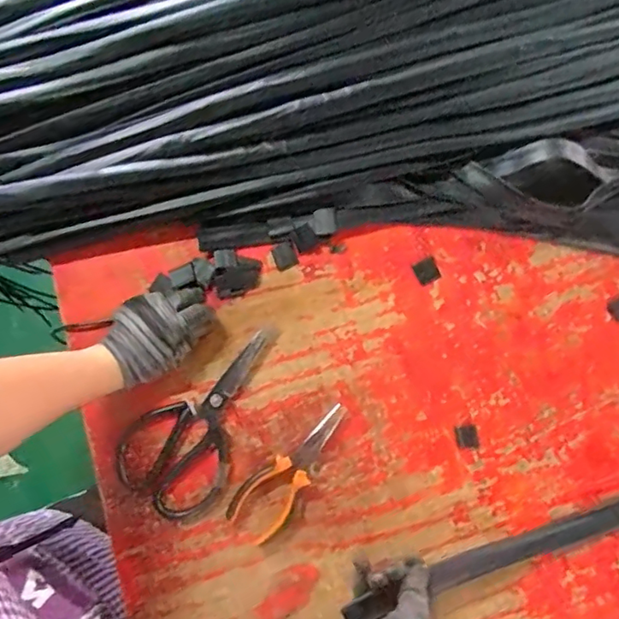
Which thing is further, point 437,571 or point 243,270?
point 243,270

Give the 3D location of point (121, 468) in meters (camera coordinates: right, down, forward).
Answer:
(-0.199, 0.168, 0.592)

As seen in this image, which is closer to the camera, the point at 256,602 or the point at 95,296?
the point at 256,602

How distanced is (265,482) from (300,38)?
0.488m

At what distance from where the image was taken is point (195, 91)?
61.4cm

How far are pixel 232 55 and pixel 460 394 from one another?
0.451 m

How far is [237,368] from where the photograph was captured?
614 mm

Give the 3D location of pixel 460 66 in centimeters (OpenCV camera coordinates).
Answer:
(16.9, -27.3, 62.7)

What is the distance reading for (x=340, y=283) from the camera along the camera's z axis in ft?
2.069

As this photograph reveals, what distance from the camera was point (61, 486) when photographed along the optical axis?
1389 millimetres

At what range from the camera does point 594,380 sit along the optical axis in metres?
0.607

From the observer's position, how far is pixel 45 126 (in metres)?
0.617

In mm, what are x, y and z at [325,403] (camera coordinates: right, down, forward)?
(17, 103, 608)

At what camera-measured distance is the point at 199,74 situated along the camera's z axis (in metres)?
0.618

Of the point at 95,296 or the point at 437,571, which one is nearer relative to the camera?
the point at 437,571

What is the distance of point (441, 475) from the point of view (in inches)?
23.38

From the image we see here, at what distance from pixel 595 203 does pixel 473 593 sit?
0.441m

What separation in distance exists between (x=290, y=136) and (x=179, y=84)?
0.138 metres

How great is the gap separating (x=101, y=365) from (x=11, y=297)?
372 mm

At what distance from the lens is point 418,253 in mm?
634

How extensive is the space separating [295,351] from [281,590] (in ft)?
0.812
